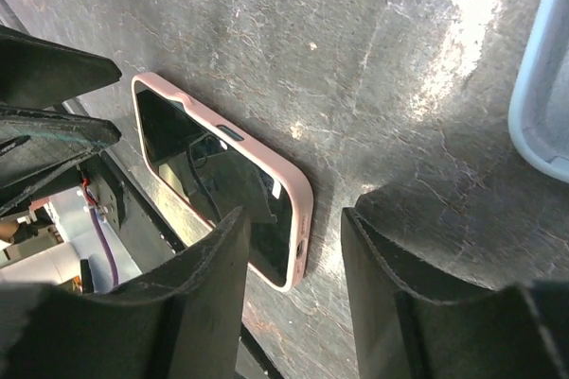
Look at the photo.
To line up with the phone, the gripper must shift left.
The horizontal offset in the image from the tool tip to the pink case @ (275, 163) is 1 cm to the left.
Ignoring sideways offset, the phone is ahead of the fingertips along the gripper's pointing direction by 5 cm.
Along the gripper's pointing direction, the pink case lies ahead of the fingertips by 2 cm.
